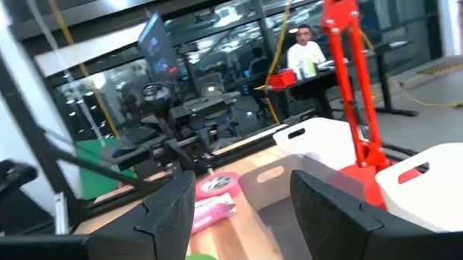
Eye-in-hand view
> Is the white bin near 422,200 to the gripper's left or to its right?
Right.
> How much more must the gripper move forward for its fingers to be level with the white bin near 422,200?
199 mm.
